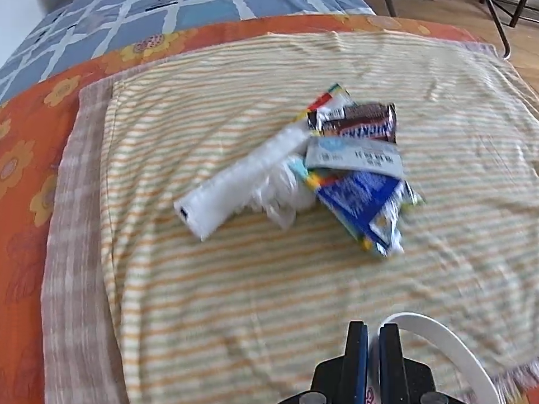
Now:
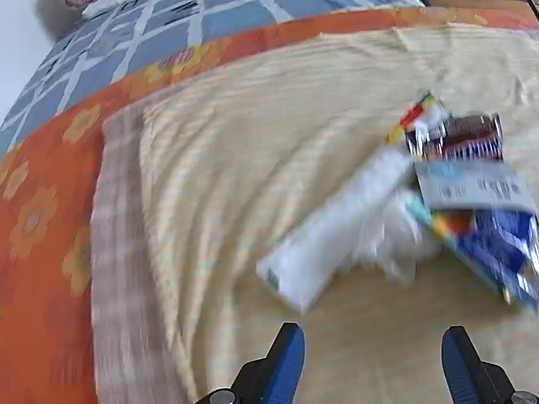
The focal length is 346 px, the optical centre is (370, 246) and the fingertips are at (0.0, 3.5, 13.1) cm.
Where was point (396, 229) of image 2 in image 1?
[278, 180]
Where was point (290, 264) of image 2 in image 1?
[198, 203]
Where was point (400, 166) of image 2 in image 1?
[299, 139]
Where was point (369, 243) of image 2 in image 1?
[257, 190]
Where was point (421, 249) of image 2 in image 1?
[298, 199]
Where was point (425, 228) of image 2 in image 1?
[302, 182]
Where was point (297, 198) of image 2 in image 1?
[217, 158]
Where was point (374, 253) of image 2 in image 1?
[260, 197]
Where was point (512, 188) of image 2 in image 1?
[385, 159]
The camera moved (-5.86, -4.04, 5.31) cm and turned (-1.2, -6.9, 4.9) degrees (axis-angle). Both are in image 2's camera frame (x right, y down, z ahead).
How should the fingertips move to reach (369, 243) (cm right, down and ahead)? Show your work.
Match in image 1: (257, 190)
Lens distortion: too large to triangulate
Estimated depth ≈ 20.5 cm
Right of the camera = (x - centre x) * depth / focal length = (369 - 370) * 20.5 / 346 = -0.1 cm
Down from the camera = (y - centre y) * depth / focal length = (243 - 246) * 20.5 / 346 = -0.2 cm
Offset = (right, down, depth) - fingertips = (-0.1, -0.2, 20.5) - (0.0, 3.5, 13.1) = (-0.1, -3.7, 7.4) cm
Between the fingers? no
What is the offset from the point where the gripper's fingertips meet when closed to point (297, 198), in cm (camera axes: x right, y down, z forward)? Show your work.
Match in image 1: (217, 158)
Lens distortion: too large to triangulate
Estimated depth ≈ 24.8 cm
Right of the camera ≈ -5.3 cm
Down from the camera ≈ -3.6 cm
Offset = (right, down, depth) - fingertips = (-5.3, -3.6, 24.8) - (0.0, 3.5, 13.1) = (-5.3, -7.1, 11.7) cm
Between the fingers? no
